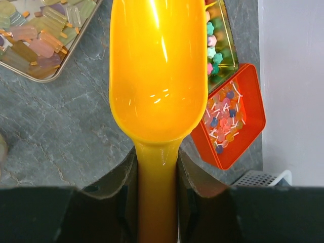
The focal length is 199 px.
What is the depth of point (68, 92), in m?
0.288
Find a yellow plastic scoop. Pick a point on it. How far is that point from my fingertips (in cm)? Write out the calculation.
Where the fingertips would meet: pixel (158, 149), depth ≈ 14.9 cm
Yellow plastic scoop: pixel (154, 76), depth ≈ 12.1 cm
Ahead = object depth - fingertip depth = 12.1 - 14.9 = -2.8 cm
Right of the fingertips ≈ -0.2 cm
Down from the fingertips ≈ -4.9 cm
Distance = √(ahead² + right² + down²) = √((-2.8)² + (-0.2)² + (-4.9)²) = 5.6 cm
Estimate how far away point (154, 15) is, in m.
0.123
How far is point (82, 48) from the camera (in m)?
0.285
